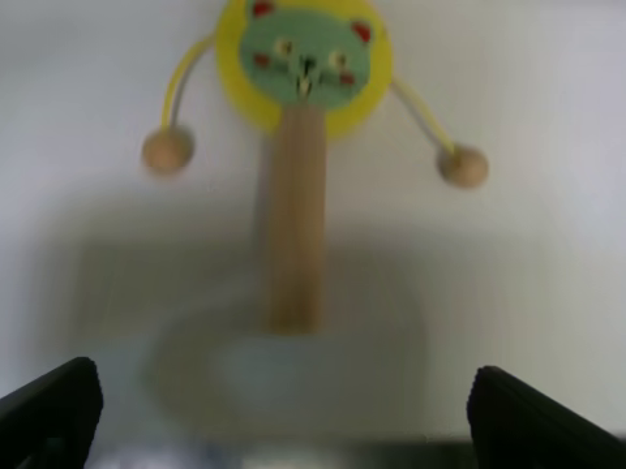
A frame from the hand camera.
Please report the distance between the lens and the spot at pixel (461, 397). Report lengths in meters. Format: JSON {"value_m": 0.128}
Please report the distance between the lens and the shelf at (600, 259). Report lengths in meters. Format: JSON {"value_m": 0.144}
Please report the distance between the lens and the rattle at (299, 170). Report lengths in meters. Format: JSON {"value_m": 0.120}
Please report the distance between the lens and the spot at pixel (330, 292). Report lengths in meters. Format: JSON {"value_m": 0.125}
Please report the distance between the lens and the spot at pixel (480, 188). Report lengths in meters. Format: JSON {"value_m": 0.139}
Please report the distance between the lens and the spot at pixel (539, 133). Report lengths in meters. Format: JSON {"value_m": 0.146}
